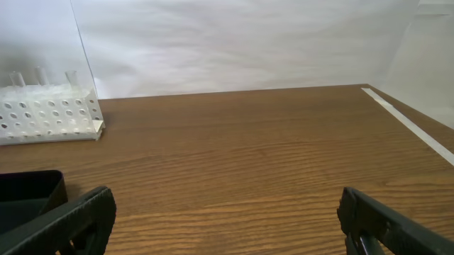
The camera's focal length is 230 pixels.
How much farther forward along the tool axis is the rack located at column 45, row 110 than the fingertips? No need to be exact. ~26 cm
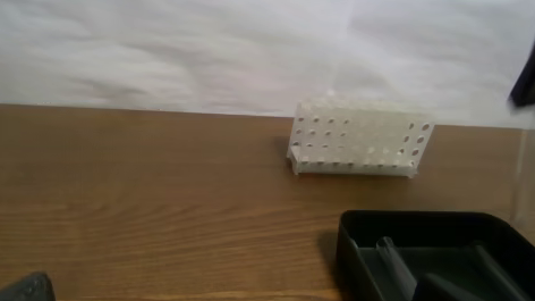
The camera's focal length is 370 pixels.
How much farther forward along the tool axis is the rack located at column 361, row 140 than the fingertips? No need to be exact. ~38 cm
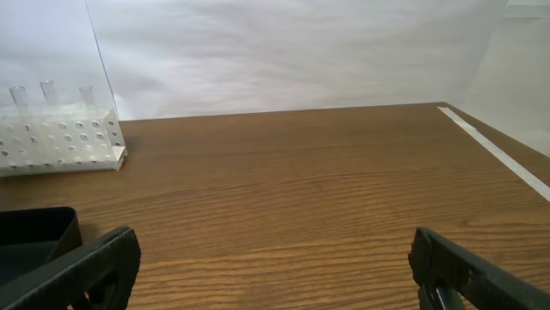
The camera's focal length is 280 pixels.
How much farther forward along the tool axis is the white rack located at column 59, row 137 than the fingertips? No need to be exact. ~26 cm
